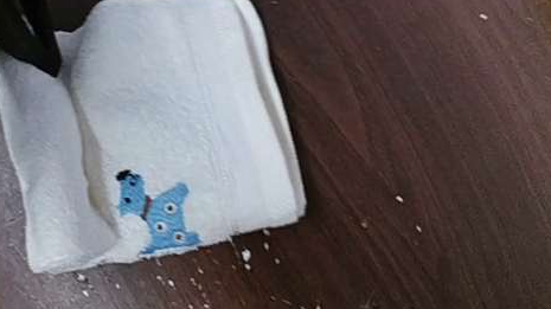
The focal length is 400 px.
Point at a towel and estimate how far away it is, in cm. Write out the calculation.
Location: (151, 152)
Edge pixels: (9, 152), (281, 100)
Size in the image = √((281 − 9)² + (152 − 100)²) = 277 px
Real size ≈ 13.5 cm
Distance from the camera = focal length × real size ÷ size in the image = 400 × 13.5 ÷ 277 = 19.5 cm
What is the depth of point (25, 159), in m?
0.168
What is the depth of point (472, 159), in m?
0.214
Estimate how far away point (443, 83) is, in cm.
22.5
